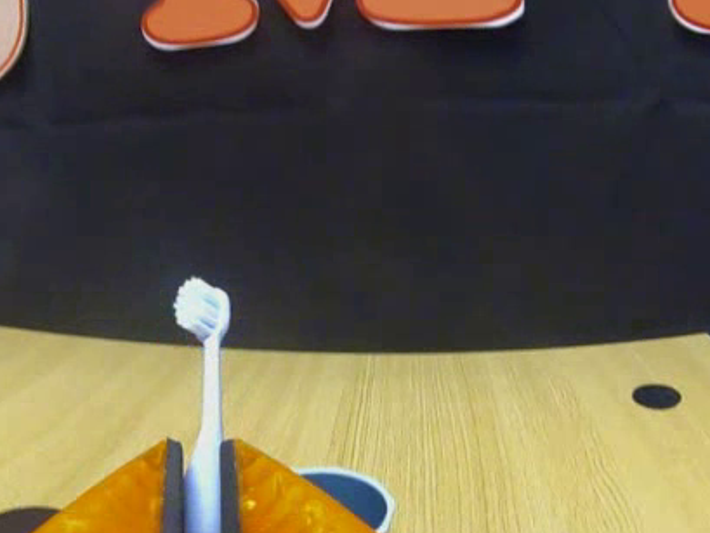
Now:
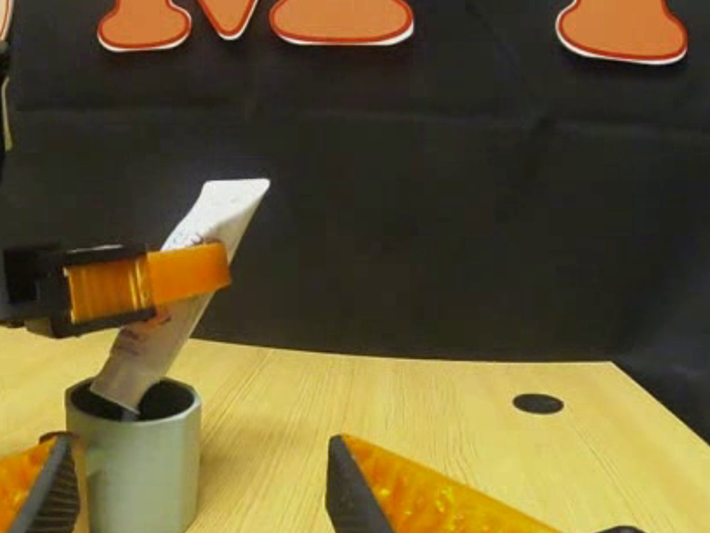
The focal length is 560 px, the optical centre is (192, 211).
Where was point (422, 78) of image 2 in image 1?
[532, 62]
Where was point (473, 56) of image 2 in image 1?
[585, 35]
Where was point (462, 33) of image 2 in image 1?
[572, 10]
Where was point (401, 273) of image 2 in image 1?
[515, 273]
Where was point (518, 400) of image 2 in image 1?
[636, 394]
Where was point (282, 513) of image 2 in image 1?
out of view
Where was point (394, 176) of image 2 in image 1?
[507, 172]
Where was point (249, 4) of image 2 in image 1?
out of view
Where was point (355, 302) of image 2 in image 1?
[467, 307]
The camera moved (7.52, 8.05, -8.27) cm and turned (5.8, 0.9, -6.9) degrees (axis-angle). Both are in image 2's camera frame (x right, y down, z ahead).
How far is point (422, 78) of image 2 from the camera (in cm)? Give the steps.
Same point in image 1: (532, 62)
Lens distortion: too large to triangulate
Depth by eye: about 50.5 cm
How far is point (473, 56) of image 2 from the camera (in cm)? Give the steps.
Same point in image 1: (585, 35)
Lens distortion: too large to triangulate
Depth by eye: about 48.0 cm
